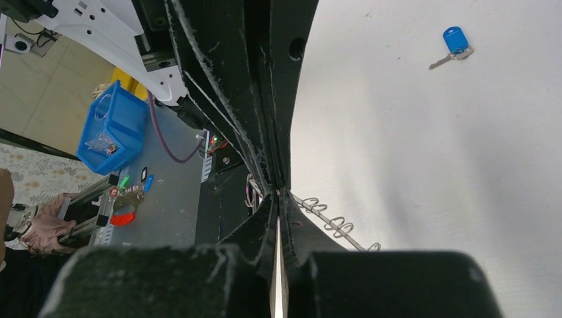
the blue key located at <453, 36> lateral offset from jaws: Right: 23.1 cm.
